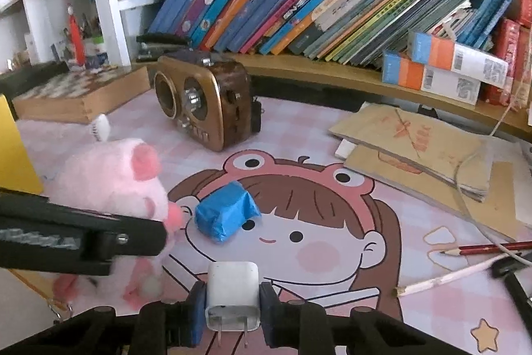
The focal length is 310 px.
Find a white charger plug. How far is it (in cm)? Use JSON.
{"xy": [233, 294], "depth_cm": 12.6}
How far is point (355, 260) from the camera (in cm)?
19.3
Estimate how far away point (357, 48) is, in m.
0.376
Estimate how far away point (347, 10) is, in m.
0.348
